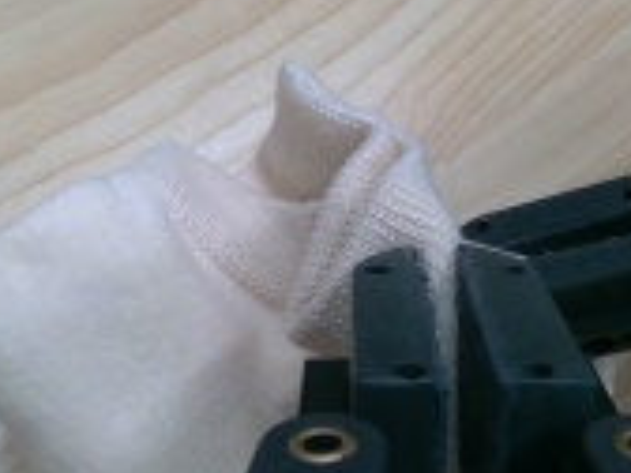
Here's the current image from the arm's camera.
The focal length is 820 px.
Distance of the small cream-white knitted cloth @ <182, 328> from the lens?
0.11 meters
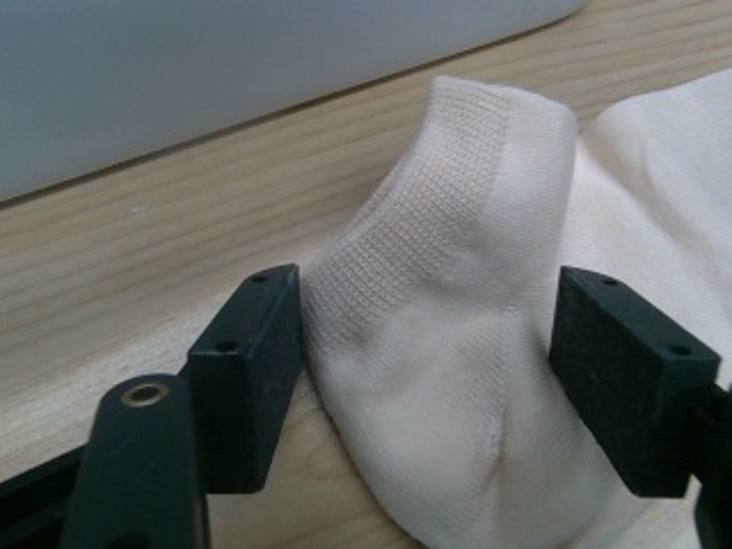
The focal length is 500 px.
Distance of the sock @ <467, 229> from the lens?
0.09 meters
